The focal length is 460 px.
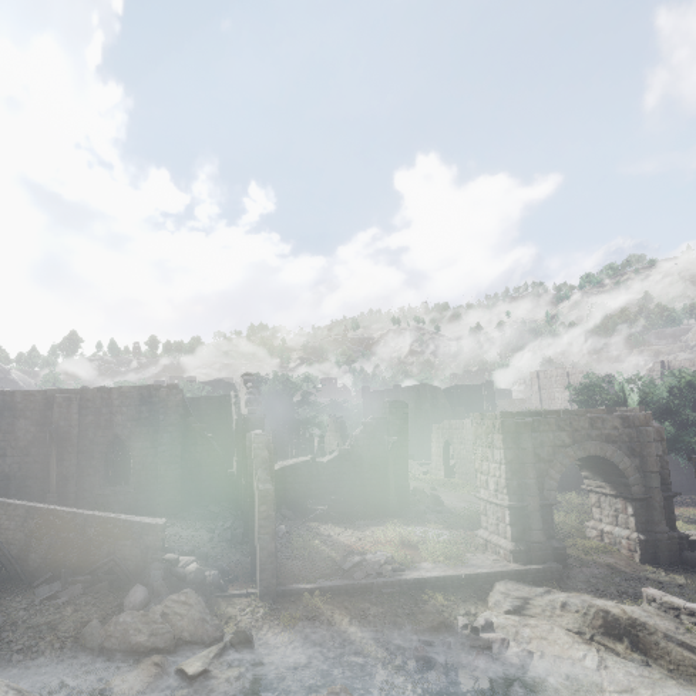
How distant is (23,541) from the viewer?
1462cm

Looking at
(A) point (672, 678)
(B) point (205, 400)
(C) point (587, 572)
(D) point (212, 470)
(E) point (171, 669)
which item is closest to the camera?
(E) point (171, 669)

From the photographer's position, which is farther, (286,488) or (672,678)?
(286,488)

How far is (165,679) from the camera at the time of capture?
11030 millimetres

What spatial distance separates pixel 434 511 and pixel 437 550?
8.51m

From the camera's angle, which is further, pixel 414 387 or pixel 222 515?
pixel 414 387

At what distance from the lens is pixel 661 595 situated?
1478 cm

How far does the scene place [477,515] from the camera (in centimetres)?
2640

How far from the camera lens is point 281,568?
17370 millimetres

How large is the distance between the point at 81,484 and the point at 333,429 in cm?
2344

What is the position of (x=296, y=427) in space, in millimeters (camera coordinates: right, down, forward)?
(-6884, 10662, 58303)

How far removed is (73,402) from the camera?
23.9 meters

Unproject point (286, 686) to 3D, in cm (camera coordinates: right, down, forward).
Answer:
(-170, 931, 1187)

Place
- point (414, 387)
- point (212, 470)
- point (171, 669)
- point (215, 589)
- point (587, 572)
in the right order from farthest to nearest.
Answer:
point (414, 387), point (212, 470), point (587, 572), point (215, 589), point (171, 669)

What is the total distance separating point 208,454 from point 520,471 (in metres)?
16.7

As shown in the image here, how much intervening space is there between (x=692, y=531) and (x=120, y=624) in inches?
996

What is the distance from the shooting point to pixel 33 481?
904 inches

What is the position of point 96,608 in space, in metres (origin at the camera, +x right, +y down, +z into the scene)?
(-8.19, 8.51, 13.67)

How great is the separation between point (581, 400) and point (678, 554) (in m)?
12.7

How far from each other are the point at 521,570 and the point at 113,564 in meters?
15.1

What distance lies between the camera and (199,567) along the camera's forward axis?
15619 millimetres

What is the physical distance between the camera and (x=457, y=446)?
1773 inches

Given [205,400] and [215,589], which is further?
[205,400]
